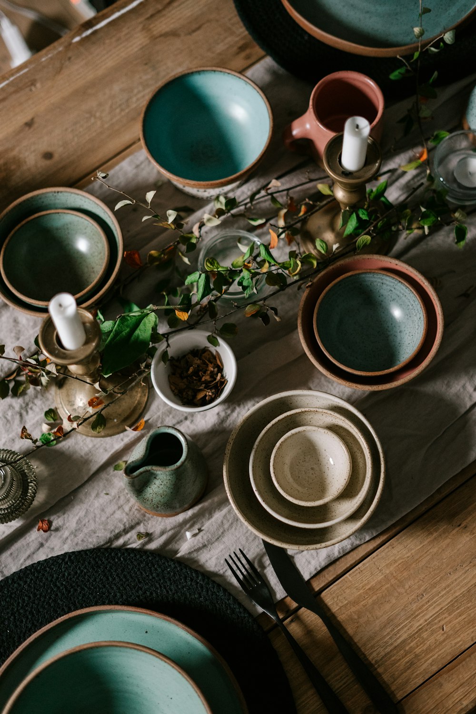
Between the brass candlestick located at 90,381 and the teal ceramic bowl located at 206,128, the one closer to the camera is the brass candlestick.
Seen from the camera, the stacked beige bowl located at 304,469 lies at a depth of 1027 mm.
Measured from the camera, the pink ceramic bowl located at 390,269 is 1051 mm away.
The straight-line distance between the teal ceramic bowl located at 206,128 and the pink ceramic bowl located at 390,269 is 287 mm.
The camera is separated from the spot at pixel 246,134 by 1123 mm.
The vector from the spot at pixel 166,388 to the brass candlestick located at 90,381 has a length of 98 mm.
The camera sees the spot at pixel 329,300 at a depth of 1063 mm.
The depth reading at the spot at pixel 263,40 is 1125 mm.
